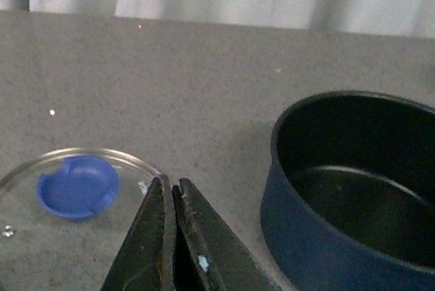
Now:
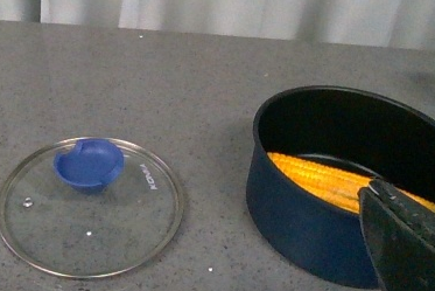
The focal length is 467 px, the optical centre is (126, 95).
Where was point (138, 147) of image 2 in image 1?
[136, 160]
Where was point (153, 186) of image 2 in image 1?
hidden
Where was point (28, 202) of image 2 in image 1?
[8, 231]
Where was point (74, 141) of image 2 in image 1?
[62, 155]
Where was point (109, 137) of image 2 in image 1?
[103, 147]
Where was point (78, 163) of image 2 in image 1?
[65, 187]
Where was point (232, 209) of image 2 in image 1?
[244, 235]
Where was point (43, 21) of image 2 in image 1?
[33, 9]
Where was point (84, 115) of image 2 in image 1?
[76, 119]
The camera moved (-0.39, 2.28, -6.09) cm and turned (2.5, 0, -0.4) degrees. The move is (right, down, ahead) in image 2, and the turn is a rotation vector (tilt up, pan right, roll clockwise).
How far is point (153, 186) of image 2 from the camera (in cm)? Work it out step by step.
In image 1: hidden, so can't triangulate
Depth ~ 44.6 cm
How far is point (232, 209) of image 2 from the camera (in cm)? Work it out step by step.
In image 1: (244, 235)
Lens distortion: small
Corrected for the turn = (244, 235) rotated by (-2.5, 0, 0.4) degrees = (245, 258)
Shift in y = 258 - 209 = 49 px
Pixels from centre = 258 - 95 = 163 px
Depth = (focal length * move down - pixels from centre * move ahead) / shift = (467 * 2.28 - 163 * (-6.09)) / 49 = (1064.76 - (-992.67)) / 49 = 2057.43 / 49 = 42.0 cm
